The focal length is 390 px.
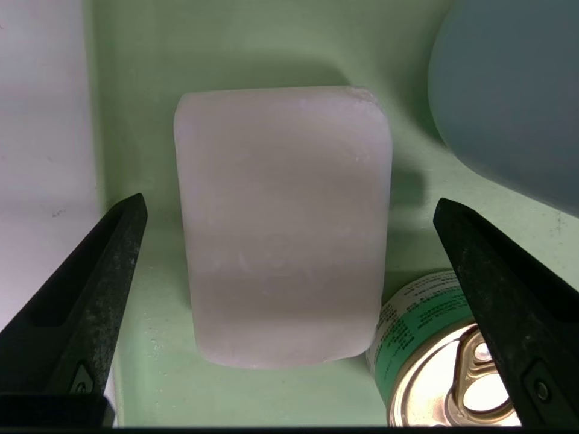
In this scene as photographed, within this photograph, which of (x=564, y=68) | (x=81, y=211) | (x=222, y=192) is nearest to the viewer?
(x=564, y=68)

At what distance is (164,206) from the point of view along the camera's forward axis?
131 millimetres

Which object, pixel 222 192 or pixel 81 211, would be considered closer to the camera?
pixel 222 192

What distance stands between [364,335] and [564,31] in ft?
0.29

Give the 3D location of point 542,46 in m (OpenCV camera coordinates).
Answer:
(0.044, -0.030, 0.071)

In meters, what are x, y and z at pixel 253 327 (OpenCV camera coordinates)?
(-0.011, 0.034, 0.118)

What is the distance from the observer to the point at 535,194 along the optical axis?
94mm

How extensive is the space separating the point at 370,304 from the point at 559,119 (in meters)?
0.07

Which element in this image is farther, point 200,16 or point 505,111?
point 200,16

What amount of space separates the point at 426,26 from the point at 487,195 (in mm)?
61

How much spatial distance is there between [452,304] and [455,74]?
68 mm

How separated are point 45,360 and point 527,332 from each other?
9.3 cm

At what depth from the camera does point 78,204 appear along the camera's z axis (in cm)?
13.1

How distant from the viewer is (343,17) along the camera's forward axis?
0.12 m

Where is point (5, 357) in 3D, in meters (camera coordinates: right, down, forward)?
(-0.049, 0.025, 0.063)

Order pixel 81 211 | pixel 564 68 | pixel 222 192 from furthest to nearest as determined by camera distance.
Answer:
1. pixel 81 211
2. pixel 222 192
3. pixel 564 68

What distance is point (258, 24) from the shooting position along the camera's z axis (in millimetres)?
118

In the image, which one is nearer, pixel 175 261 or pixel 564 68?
pixel 564 68

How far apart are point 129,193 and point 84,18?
5.6cm

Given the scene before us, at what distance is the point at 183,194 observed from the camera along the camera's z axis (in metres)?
0.11

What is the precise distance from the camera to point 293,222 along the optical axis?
11.0 centimetres

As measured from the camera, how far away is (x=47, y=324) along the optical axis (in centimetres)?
7.0

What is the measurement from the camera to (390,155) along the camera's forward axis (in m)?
0.11
